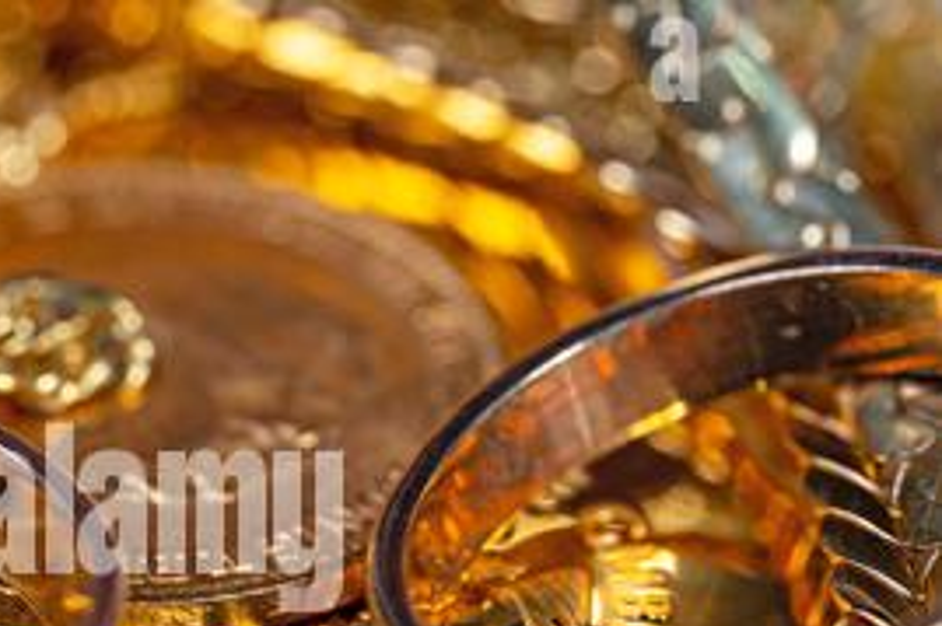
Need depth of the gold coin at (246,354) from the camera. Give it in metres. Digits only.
0.134
